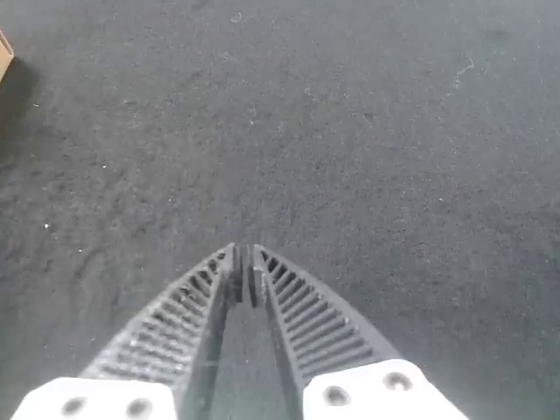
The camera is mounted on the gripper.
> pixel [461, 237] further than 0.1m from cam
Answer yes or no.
yes
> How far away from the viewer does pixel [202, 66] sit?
approximately 27.3cm
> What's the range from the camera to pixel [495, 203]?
approximately 22.6cm
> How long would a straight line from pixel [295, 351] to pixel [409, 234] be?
approximately 14.0cm
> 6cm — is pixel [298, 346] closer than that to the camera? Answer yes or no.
no
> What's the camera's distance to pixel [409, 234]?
approximately 21.6cm
